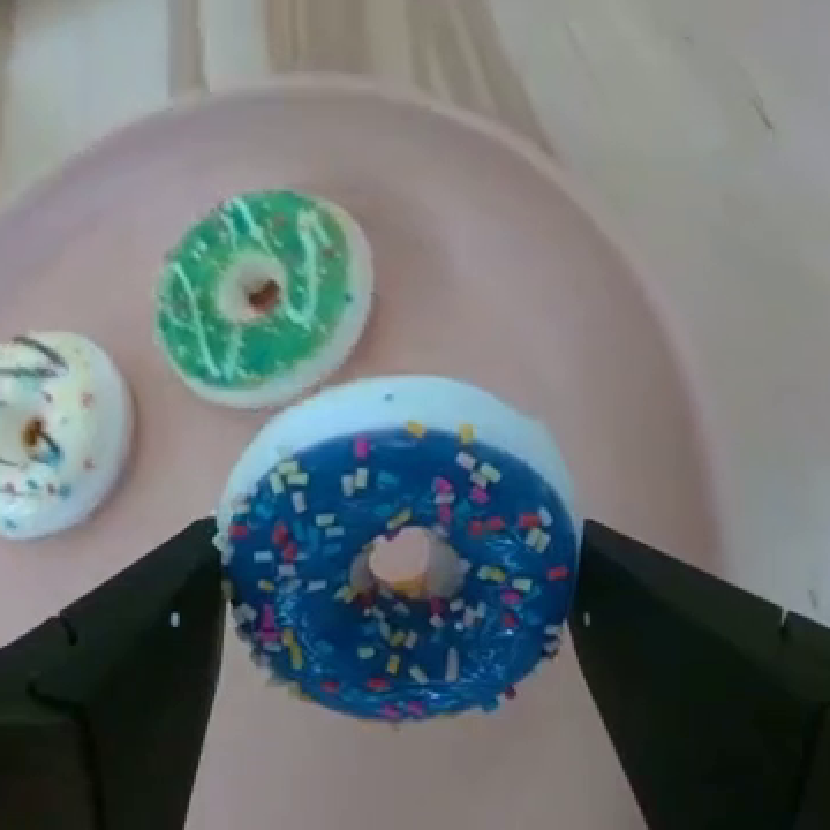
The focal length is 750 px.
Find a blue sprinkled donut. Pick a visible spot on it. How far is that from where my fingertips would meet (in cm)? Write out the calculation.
Where the fingertips would meet: at (395, 548), depth ~ 10.9 cm
Blue sprinkled donut: at (358, 471), depth ~ 8.8 cm
Ahead = object depth - fingertip depth = 8.8 - 10.9 = -2.1 cm
Right of the fingertips ~ -0.6 cm
Down from the fingertips ~ -1.2 cm
Straight-line distance = sqrt(ahead**2 + right**2 + down**2) = sqrt((-2.1)**2 + (-0.6)**2 + (-1.2)**2) = 2.5 cm
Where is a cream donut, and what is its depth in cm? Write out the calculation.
Position in the image: (40, 406)
Opposite edges: (39, 333), (39, 536)
Span in the image = 536 - 333 = 203 px
Physical span ~ 4.7 cm
Distance from the camera = focal length * physical span / span in the image = 750 * 4.7 / 203 = 17.4 cm
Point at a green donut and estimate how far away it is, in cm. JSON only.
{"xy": [266, 273], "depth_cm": 15.6}
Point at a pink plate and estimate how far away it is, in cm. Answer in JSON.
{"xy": [512, 312], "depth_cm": 14.0}
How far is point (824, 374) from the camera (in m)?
0.13
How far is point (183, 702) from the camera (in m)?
0.08
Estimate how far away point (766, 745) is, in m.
0.06
